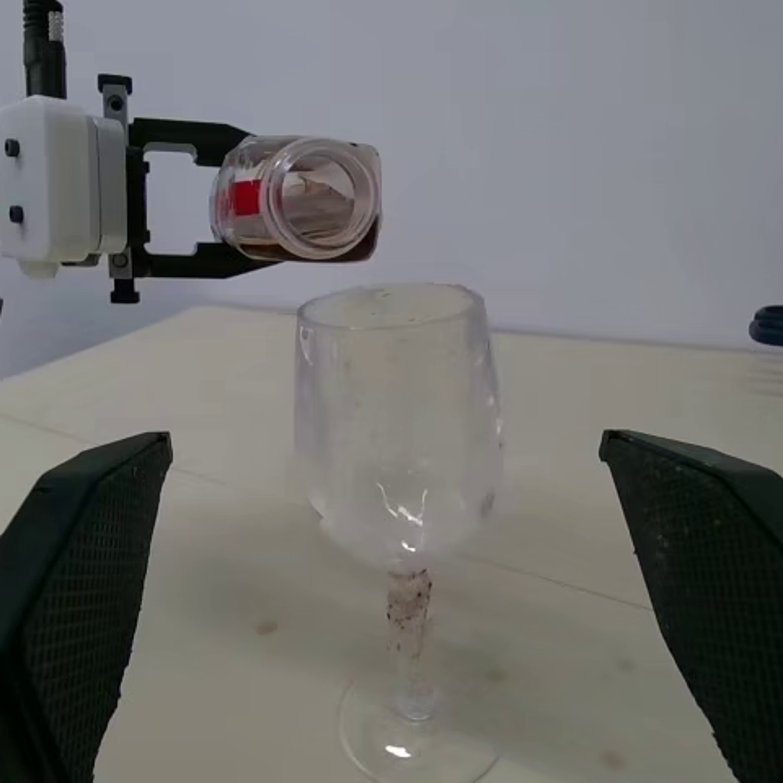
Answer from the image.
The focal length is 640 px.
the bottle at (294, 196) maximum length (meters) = 0.06
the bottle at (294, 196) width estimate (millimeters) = 41
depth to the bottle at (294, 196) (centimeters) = 22
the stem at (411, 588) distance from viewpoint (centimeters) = 24
